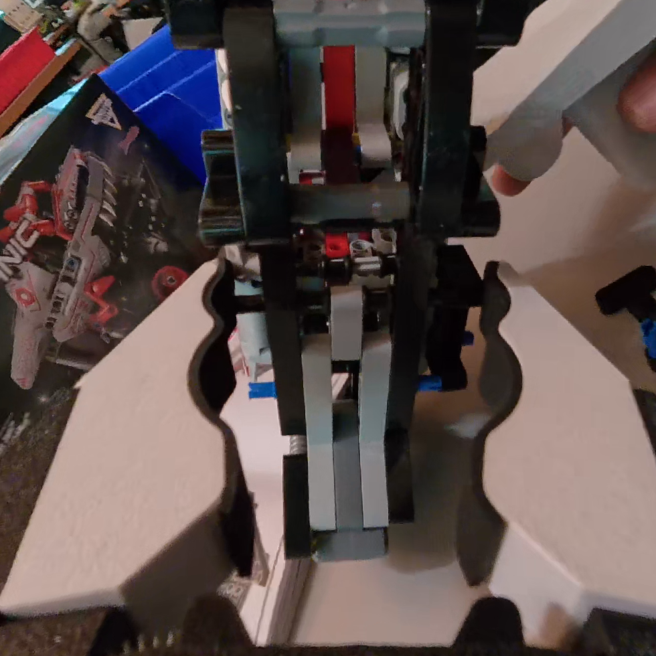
Operator: What is the range offset of point (320, 395) behind point (158, 504)? In centimetres, please. Round it. Reply in plain English.
Robot: The depth of point (320, 395) minus the depth of point (158, 504) comes out to 7cm.
Operator: What is the range offset of point (86, 201) behind point (405, 245)? In centimetres, please. Round it. Reply in plain English.
Robot: The depth of point (86, 201) minus the depth of point (405, 245) comes out to 23cm.
Operator: What is the range offset of point (147, 225) behind point (267, 486)? In centimetres, please. Round it. Reply in plain English.
Robot: The depth of point (147, 225) minus the depth of point (267, 486) comes out to 13cm.
Operator: Find the distance between point (285, 308) and the camera. In centimetres, please. Round it. Reply in plain English.
Robot: The distance between the camera and point (285, 308) comes out to 12cm.
Operator: dist point (320, 395) to point (405, 245)? In centimetres, please. Round it. Reply in plain English.
Robot: The distance separating point (320, 395) and point (405, 245) is roughly 5cm.
